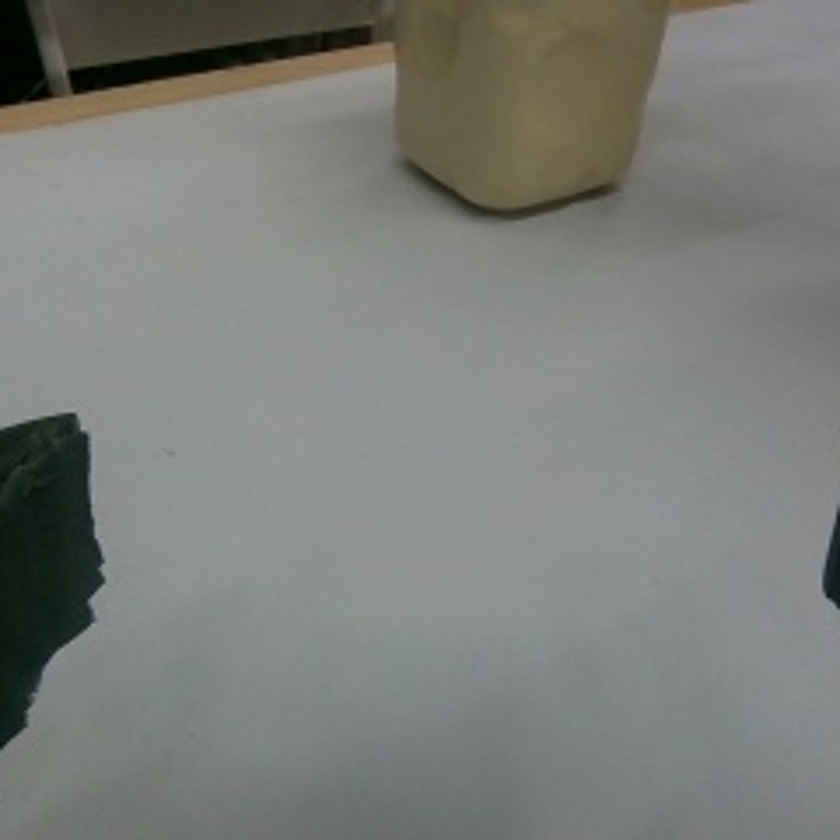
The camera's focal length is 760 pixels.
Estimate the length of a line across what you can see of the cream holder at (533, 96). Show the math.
Actual size ≈ 9.6 cm
Edges: (397, 106), (642, 106)
Size in pixels = 642 - 397 = 245 px
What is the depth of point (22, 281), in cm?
26.5
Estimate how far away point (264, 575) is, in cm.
17.5
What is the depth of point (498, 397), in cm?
22.2
